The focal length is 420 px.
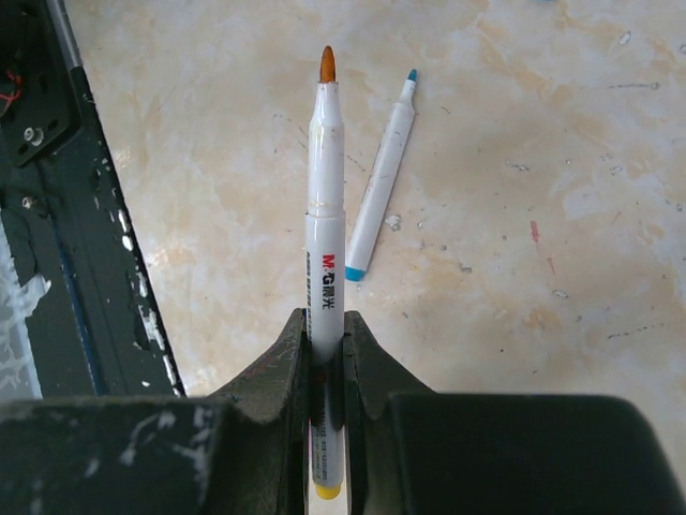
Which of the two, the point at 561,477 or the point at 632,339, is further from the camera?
the point at 632,339

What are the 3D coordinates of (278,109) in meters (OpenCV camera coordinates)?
(-0.038, -0.089, 0.247)

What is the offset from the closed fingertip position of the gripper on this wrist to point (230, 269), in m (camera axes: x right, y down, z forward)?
(-0.064, -0.015, 0.106)

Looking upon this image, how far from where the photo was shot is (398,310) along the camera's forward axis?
0.706ft

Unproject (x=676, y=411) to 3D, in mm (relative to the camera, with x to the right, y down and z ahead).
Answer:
(137, 62, 170)

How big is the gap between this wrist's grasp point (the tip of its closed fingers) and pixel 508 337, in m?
0.094

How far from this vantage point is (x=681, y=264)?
0.564 feet

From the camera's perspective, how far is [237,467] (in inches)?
1.83

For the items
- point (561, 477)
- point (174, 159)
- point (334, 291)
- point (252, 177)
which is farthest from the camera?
point (174, 159)

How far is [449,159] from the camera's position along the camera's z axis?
0.685 feet

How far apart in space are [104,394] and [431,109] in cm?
27.6

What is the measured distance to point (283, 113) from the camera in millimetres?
246

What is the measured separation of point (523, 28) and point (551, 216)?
3.60 inches

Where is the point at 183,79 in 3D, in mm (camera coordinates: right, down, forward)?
(-105, -120, 276)

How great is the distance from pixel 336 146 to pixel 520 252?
0.421ft

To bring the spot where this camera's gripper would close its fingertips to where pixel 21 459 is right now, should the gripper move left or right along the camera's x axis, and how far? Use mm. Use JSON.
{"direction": "left", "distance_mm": 20}

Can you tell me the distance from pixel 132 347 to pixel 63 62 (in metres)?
0.222

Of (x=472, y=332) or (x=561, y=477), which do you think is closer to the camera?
(x=561, y=477)

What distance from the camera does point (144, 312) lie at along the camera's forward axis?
278 millimetres

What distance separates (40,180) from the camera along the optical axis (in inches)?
12.47

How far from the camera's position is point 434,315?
8.20 inches

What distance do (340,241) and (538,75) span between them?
0.153 m

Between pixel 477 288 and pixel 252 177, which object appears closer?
pixel 477 288

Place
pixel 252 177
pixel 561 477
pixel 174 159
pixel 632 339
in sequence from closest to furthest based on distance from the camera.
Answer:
pixel 561 477
pixel 632 339
pixel 252 177
pixel 174 159

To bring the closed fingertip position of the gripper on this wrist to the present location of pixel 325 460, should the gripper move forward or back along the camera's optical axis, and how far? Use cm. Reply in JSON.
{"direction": "back", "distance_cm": 3.0}

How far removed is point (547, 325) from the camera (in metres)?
0.189

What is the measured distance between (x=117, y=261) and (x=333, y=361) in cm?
23.4
